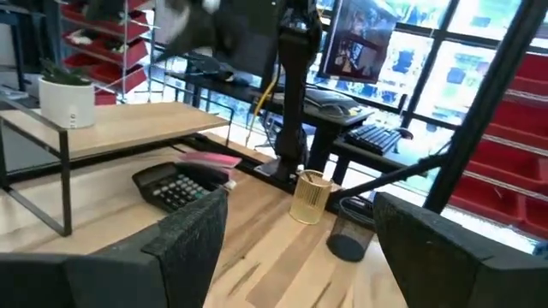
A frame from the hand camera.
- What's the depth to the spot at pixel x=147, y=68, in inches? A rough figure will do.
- Approximately 140in
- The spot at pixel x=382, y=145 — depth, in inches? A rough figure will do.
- Approximately 42in
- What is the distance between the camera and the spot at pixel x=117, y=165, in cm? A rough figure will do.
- Approximately 68cm
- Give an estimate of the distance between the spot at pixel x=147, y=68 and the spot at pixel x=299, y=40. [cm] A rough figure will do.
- Approximately 358cm
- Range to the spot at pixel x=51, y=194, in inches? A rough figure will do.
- Approximately 21in
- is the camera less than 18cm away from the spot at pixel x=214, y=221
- Yep
